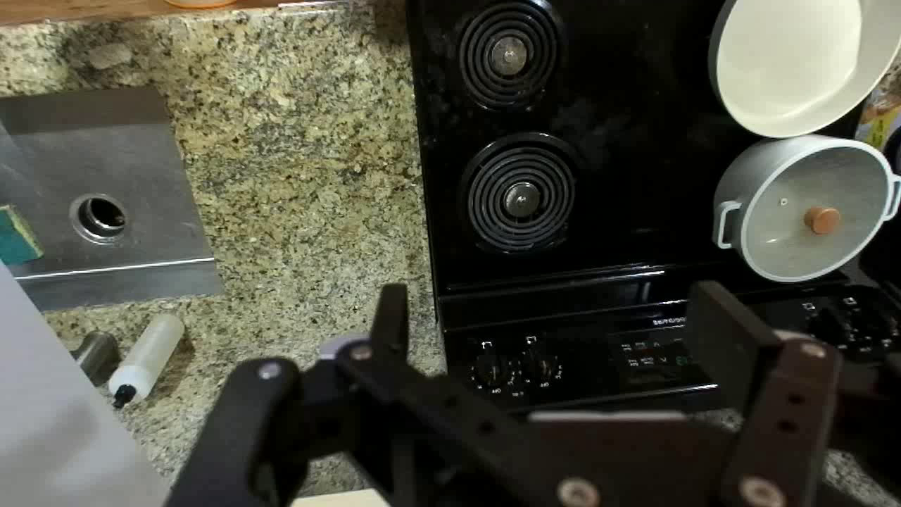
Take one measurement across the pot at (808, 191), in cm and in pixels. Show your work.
Physical size ≈ 24.5 cm
Opposite edges: (807, 135), (807, 279)
Size in pixels = 279 − 135 = 144 px
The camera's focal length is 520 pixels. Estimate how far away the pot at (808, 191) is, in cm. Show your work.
Distance = focal length × physical size ÷ size in pixels = 520 × 24.5 ÷ 144 = 88.5 cm
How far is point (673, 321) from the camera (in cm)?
88.1
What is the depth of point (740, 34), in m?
0.78
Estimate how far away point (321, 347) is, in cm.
106.6
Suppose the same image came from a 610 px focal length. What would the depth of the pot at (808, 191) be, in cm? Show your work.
Distance = focal length × physical size ÷ size in pixels = 610 × 24.5 ÷ 144 = 103.8 cm
